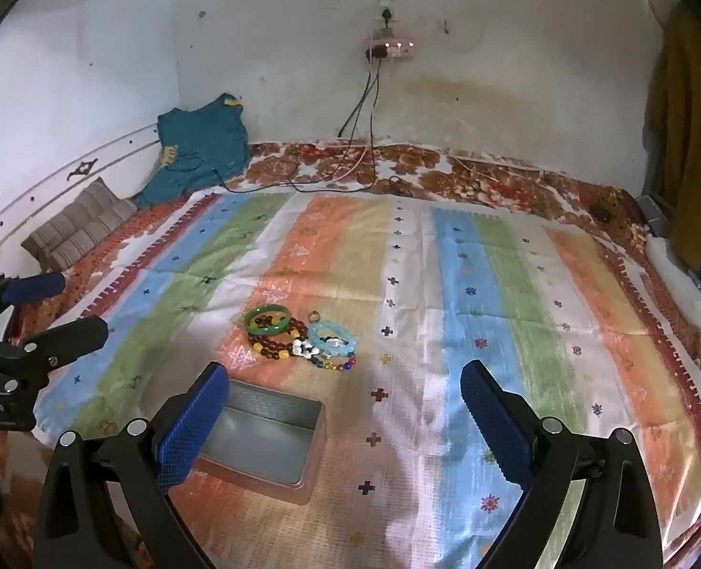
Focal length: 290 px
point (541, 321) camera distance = 41.9 centimeters.
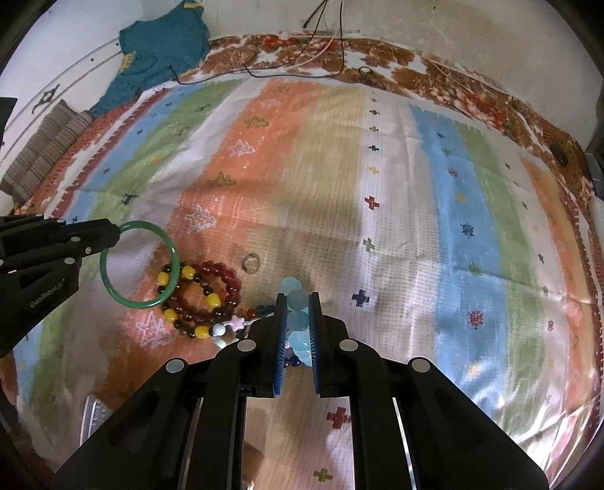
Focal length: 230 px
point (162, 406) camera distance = 4.3 centimeters.
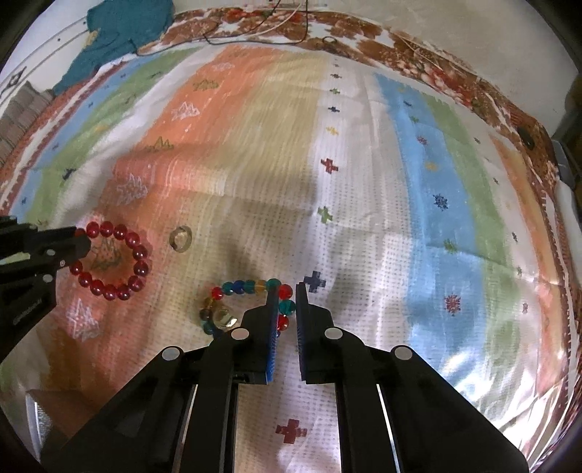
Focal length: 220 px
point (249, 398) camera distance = 12.0 centimeters.
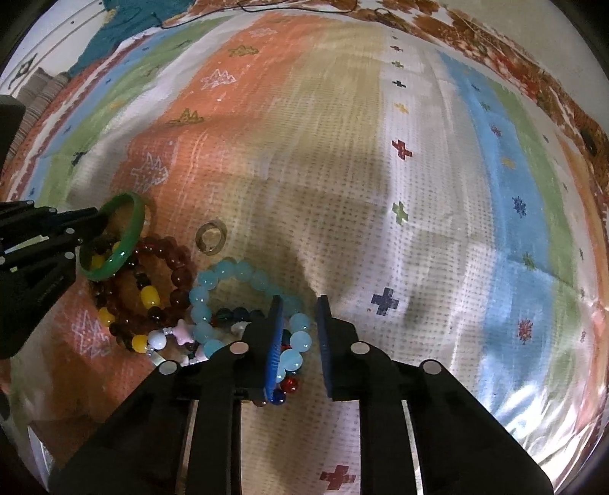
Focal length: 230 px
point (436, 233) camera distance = 13.6 centimeters.
